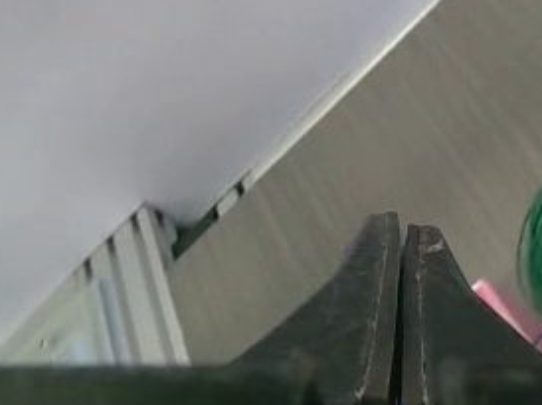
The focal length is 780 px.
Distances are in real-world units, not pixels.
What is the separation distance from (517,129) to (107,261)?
1.221 feet

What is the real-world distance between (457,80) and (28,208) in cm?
34.9

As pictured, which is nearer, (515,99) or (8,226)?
(515,99)

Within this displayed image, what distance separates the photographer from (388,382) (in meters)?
0.074

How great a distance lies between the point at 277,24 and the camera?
58.0 cm

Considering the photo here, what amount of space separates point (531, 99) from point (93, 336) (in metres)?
0.388

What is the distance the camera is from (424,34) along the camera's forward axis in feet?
1.686

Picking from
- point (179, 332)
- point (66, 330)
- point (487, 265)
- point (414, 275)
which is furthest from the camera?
point (66, 330)

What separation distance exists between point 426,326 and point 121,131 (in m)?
0.541

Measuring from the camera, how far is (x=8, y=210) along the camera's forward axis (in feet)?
2.076

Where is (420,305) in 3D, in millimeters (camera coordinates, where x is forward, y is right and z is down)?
(97, 19, 13)

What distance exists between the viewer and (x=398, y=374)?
7.8 cm

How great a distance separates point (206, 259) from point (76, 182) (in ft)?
0.411

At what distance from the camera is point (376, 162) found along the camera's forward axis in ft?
1.644

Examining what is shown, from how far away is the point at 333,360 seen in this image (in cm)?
8.2

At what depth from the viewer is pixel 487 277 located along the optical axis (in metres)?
0.410

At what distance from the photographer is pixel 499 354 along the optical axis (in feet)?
0.265

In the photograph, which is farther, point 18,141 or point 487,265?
point 18,141

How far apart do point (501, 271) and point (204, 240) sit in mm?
258

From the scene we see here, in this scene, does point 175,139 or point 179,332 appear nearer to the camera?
point 179,332

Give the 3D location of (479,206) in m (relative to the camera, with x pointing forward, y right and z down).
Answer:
(0.431, 0.118, 0.003)

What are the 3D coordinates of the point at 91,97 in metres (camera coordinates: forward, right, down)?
(0.583, -0.126, -0.076)

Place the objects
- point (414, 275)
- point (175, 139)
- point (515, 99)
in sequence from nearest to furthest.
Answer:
point (414, 275) < point (515, 99) < point (175, 139)
